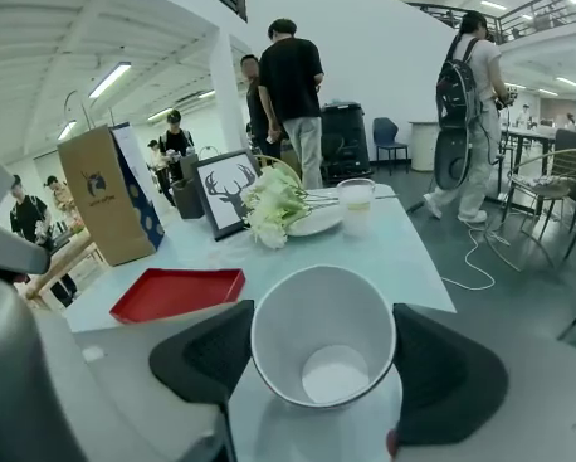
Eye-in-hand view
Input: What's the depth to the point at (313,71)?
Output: about 1.15 metres
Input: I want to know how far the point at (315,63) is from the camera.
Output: about 1.11 metres
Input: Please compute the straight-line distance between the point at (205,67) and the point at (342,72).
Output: about 2.78 metres
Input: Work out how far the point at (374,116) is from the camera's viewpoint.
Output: about 2.26 metres
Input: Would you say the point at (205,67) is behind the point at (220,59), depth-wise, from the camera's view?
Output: yes
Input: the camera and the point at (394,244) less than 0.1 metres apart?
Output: no
